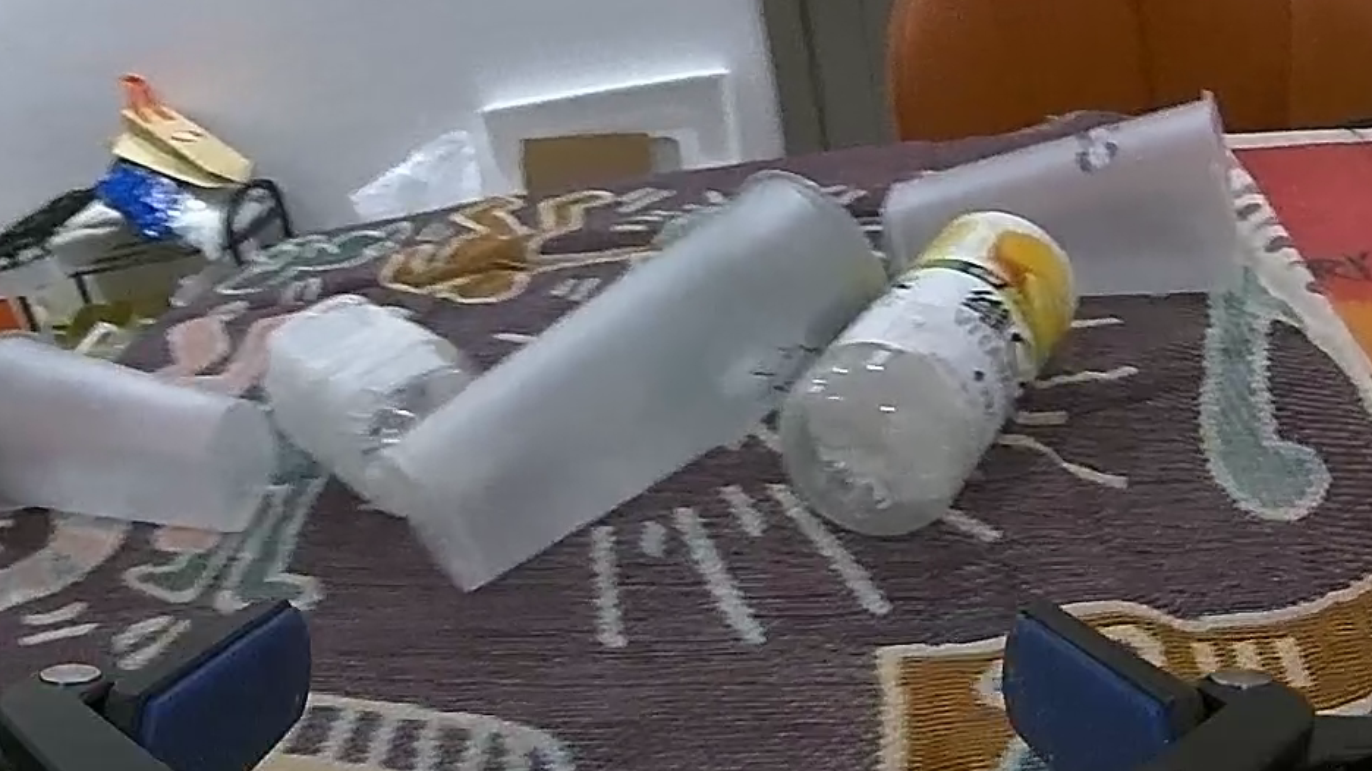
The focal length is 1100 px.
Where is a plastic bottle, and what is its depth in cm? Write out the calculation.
Position in the image: (890, 421)
Edge pixels: (855, 321), (1005, 421)
Apparent size = √((1005 − 855)² + (421 − 321)²) = 180 px
Physical size ≈ 5.9 cm
Distance from the camera = focal length × physical size / apparent size = 1100 × 5.9 / 180 = 36.1 cm
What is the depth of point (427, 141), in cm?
204.1
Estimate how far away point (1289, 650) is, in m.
0.255
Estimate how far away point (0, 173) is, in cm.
221.9
